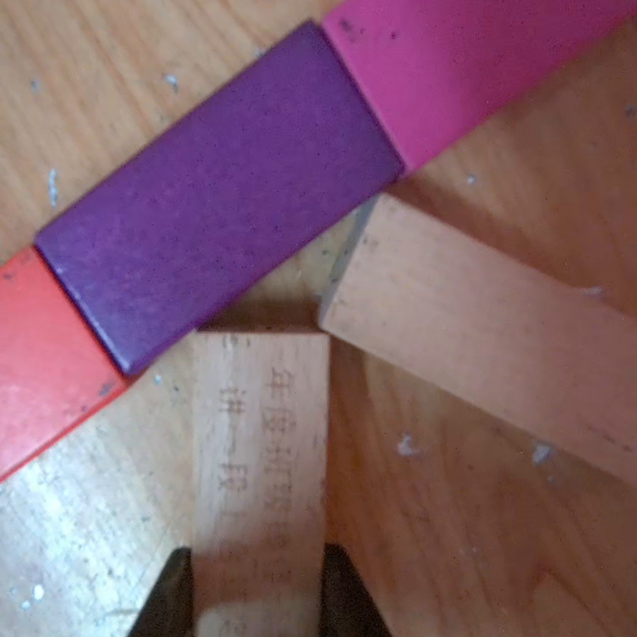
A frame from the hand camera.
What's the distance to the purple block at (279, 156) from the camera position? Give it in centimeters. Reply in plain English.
Relative to the camera, the purple block at (279, 156) sits at a depth of 7.8cm.
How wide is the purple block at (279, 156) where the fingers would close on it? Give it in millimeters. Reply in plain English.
A gripper closing on the purple block at (279, 156) needs an opening of about 28mm.
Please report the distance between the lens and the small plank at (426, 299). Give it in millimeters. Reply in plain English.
The distance from the camera to the small plank at (426, 299) is 81mm.
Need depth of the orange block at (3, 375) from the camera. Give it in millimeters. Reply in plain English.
In camera coordinates, the orange block at (3, 375) has a depth of 83mm.
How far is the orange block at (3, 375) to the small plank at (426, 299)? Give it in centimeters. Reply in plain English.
A string stretched from the orange block at (3, 375) to the small plank at (426, 299) would measure 7.6cm.
